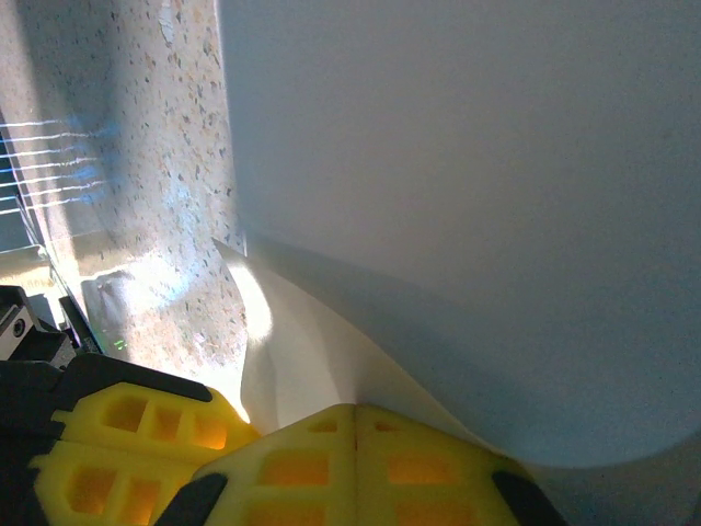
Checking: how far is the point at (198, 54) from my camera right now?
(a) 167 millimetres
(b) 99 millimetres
b
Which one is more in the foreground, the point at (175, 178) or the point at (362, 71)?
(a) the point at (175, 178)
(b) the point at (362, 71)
b
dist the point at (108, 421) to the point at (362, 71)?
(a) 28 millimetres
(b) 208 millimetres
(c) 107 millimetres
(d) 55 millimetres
c
